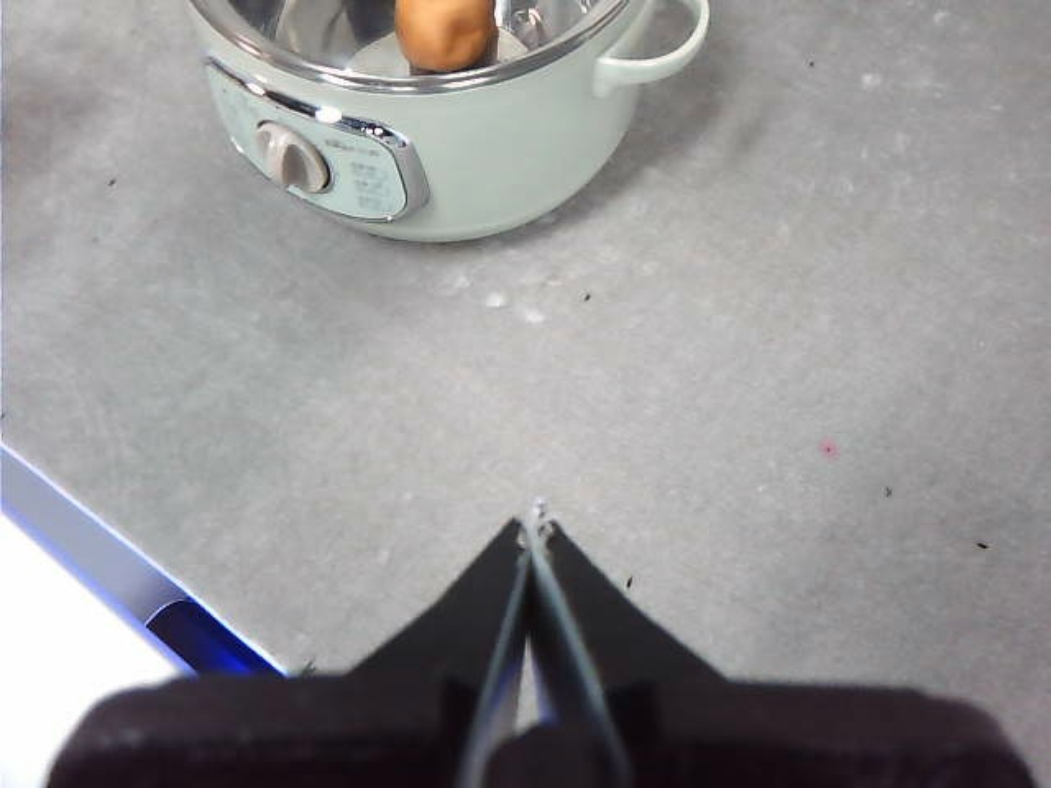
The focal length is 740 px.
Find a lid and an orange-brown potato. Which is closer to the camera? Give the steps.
Lid: pixel (337, 41), depth: about 45.9 cm
Orange-brown potato: pixel (444, 33), depth: about 38.9 cm
Compare the depths: 38.9 < 45.9
Closer: orange-brown potato
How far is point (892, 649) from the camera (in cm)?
36.6
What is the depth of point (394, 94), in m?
0.323
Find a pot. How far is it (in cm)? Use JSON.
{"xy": [465, 155], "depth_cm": 35.8}
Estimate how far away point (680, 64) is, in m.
0.353
